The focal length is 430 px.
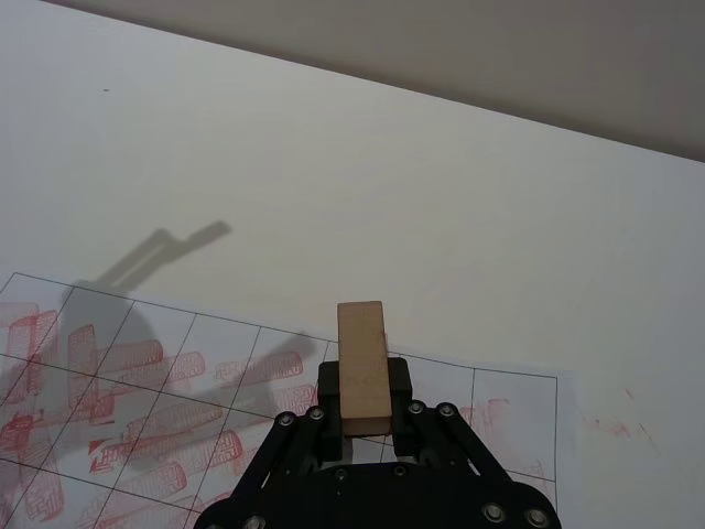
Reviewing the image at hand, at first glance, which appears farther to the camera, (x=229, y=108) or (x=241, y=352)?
(x=229, y=108)

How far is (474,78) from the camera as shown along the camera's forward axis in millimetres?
307

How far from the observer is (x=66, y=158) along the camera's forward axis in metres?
0.25

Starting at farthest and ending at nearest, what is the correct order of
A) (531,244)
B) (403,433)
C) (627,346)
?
(531,244), (627,346), (403,433)

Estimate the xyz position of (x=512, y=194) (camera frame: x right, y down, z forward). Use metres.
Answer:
(0.083, -0.037, 0.227)

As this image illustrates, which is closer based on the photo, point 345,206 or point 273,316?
point 273,316

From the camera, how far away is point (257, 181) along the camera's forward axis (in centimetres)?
23.8

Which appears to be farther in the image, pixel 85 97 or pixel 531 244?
pixel 85 97

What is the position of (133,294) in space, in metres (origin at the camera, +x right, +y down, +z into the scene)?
(-0.108, 0.015, 0.210)

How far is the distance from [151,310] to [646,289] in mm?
234

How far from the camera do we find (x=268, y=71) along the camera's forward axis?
0.28 metres

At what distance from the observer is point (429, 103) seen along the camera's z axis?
0.867 feet

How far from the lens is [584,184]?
0.23m

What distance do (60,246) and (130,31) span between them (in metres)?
0.17

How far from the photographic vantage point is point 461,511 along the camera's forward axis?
0.316 ft

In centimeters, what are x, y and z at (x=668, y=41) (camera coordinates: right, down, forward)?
(17.8, -12.7, 24.4)

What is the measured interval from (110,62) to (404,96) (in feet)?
0.65

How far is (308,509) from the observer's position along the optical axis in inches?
3.90

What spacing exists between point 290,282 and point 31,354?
12.4 centimetres

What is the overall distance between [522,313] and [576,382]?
3.6 cm

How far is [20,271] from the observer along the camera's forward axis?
21.8 cm

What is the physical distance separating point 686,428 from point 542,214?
0.11 meters

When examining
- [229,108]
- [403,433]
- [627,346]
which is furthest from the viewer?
[229,108]
